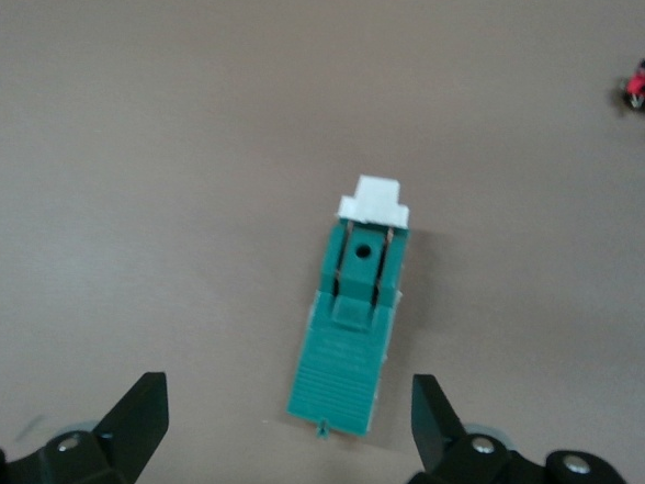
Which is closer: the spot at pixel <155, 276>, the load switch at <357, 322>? It's the load switch at <357, 322>.
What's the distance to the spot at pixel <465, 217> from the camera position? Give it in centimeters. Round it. The depth is 28 centimeters.
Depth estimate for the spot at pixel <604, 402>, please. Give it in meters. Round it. I'd say 0.23 meters.
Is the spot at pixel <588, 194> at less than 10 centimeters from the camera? no
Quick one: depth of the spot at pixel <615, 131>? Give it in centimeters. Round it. About 29 centimeters from the camera.
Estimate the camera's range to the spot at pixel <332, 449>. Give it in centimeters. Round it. The camera is 24 centimeters from the spot at pixel <332, 449>.
